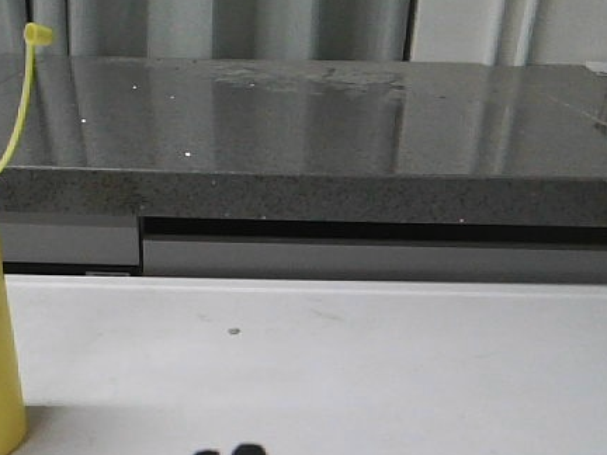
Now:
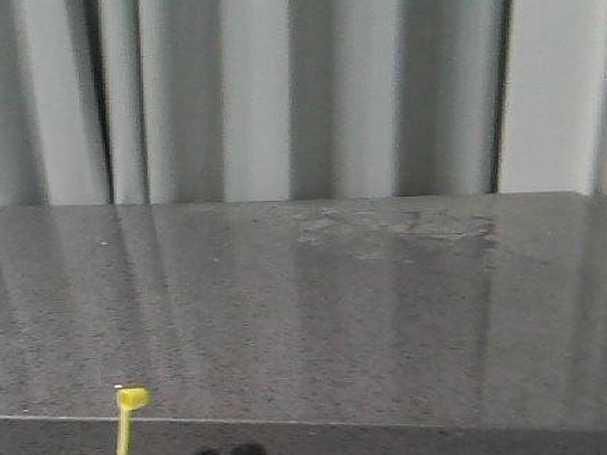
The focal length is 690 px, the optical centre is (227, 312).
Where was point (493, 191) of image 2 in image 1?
[404, 60]
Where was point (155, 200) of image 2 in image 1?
[75, 53]
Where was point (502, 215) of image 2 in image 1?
[409, 72]
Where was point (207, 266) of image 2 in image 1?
[124, 90]
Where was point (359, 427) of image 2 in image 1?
[257, 176]
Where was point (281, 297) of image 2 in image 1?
[195, 108]
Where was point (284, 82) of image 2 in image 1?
out of view
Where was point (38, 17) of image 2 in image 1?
out of view
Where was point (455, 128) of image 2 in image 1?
out of view
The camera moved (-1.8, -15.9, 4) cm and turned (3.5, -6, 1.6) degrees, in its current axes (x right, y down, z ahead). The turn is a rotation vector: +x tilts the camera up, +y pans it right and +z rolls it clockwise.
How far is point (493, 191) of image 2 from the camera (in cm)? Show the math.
Same point in image 1: (404, 60)
Lens distortion: small
Corrected for the turn = (404, 60) rotated by (-3.5, 6, -1.6) degrees = (472, 94)
Parallax in y = 94 - 191 = -97 px
Pixels from centre = 94 - 312 = -218 px
Depth = (focal length · move down - pixels from centre · move ahead) / parallax = (690 · (-15.9) - (-218) · 4) / (-97) = (-10971 - (-872)) / (-97) = -10099 / (-97) = 104.1 cm
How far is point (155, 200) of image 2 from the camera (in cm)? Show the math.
Same point in image 1: (75, 53)
Lens distortion: small
Corrected for the turn = (75, 53) rotated by (-3.5, 6, -1.6) degrees = (145, 107)
Parallax in y = 107 - 200 = -93 px
Pixels from centre = 107 - 312 = -205 px
Depth = (focal length · move down - pixels from centre · move ahead) / parallax = (690 · (-15.9) - (-205) · 4) / (-93) = (-10971 - (-820)) / (-93) = -10151 / (-93) = 109.2 cm
